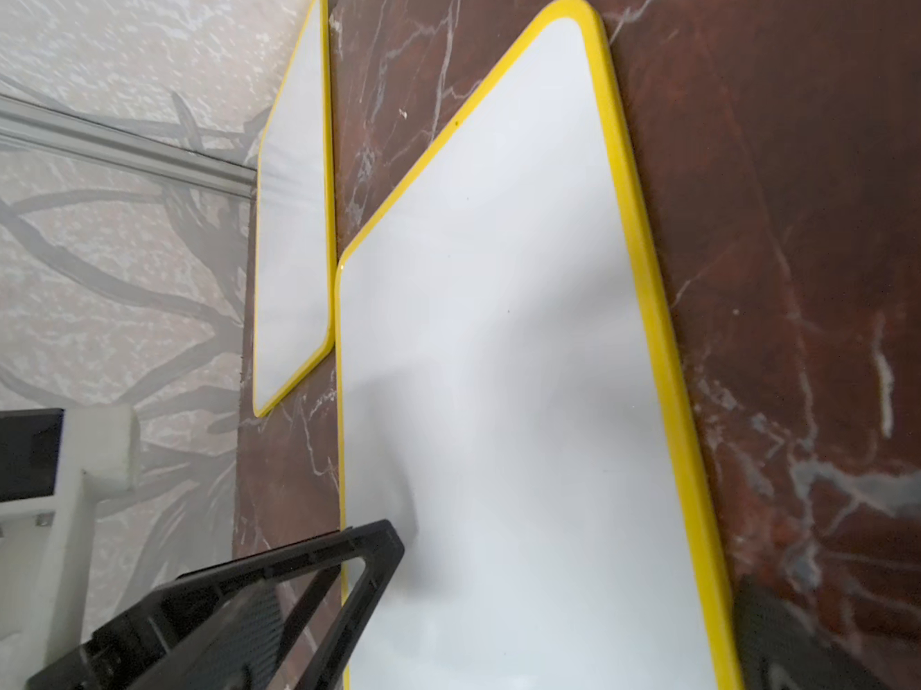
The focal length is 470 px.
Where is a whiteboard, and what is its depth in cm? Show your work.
Pixel: (294, 213)
Endpoints: (292, 387), (297, 43)
Span in the image = √((297 - 292)² + (387 - 43)²) = 344 px
Real span ≈ 29.7 cm
Distance = focal length · real span / span in the image = 470 · 29.7 / 344 = 40.6 cm
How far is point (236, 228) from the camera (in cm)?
61.6
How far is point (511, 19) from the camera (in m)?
0.18
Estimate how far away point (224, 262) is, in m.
0.60
